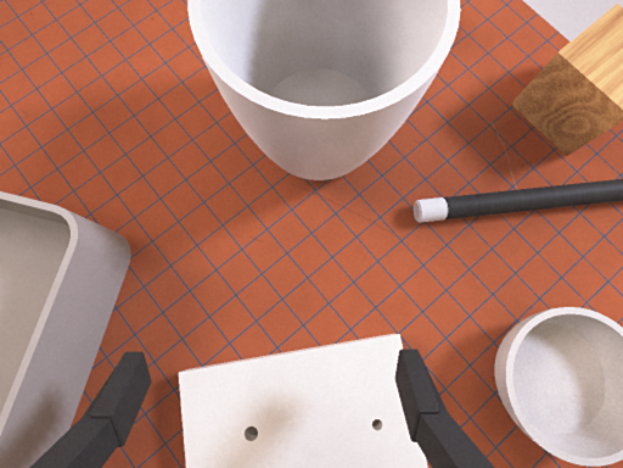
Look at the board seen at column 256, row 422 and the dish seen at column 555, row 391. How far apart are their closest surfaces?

Approximately 0.03 meters.

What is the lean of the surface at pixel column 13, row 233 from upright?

Approximately 90 deg.

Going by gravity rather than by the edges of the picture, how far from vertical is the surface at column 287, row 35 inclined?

Approximately 11 deg.

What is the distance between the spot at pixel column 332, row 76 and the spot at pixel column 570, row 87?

Approximately 0.11 meters.

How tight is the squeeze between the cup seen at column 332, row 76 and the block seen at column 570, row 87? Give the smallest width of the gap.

Approximately 0.06 meters.

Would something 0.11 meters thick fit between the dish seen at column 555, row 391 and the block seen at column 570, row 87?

Nope.

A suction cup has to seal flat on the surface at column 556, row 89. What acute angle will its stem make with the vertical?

Approximately 90 deg.

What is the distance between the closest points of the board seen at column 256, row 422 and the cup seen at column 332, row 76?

Approximately 0.07 meters.

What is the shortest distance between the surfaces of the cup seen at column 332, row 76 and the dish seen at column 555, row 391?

Approximately 0.09 meters.

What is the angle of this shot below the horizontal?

Approximately 77 deg.

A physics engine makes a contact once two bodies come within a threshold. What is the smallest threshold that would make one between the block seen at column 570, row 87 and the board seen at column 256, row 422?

Approximately 0.13 meters.

